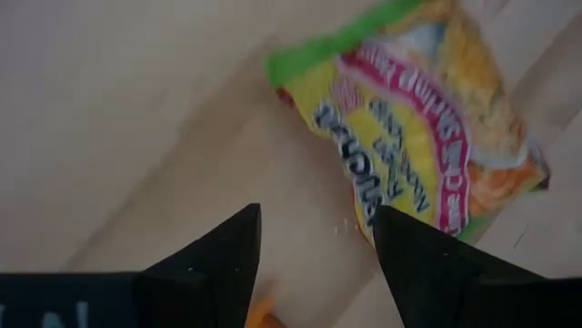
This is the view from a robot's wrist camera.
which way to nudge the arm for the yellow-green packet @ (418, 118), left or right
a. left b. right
b
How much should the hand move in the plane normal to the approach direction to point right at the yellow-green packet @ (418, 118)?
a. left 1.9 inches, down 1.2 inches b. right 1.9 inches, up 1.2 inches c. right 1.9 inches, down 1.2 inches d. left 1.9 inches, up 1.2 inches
b
